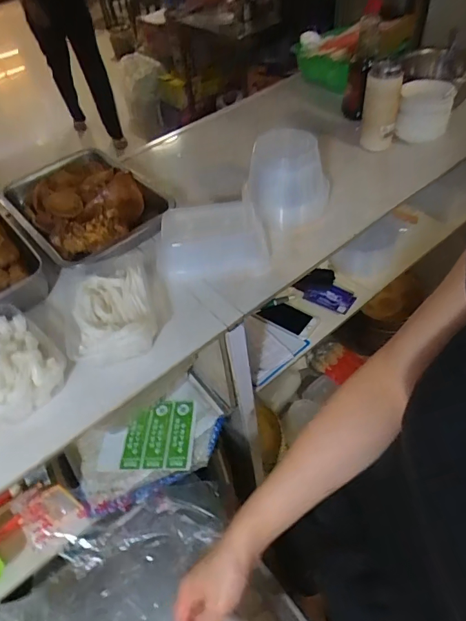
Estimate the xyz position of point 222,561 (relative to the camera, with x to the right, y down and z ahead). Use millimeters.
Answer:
(-10, 242, 410)

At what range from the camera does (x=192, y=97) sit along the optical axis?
2.618 meters

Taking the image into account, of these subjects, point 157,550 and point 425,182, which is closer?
point 157,550

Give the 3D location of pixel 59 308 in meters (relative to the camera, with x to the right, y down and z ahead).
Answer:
(-0.256, -0.003, 0.628)

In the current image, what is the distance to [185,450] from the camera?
0.682 meters

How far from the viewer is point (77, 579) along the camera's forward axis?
1.995ft

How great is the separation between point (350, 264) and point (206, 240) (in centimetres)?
39.7

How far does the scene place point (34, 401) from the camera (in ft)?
1.630

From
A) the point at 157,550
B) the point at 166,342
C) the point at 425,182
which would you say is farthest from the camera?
the point at 425,182

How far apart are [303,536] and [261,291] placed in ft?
1.007

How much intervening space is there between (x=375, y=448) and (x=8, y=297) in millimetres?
495

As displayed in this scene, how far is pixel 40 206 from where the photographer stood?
2.520ft

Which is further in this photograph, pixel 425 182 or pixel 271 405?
pixel 271 405

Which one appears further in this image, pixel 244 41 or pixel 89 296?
pixel 244 41

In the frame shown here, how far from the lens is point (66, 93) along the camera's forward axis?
8.163 ft

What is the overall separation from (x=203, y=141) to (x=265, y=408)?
717 mm

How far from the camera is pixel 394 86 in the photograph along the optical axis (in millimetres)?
705

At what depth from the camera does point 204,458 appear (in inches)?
26.71

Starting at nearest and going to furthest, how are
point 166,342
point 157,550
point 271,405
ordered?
1. point 166,342
2. point 157,550
3. point 271,405

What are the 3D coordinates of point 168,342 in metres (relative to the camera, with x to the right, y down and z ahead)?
(-0.086, 0.042, 0.562)

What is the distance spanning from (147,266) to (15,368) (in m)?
0.264

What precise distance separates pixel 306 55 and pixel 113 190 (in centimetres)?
53.2

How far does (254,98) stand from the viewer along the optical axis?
0.972 meters
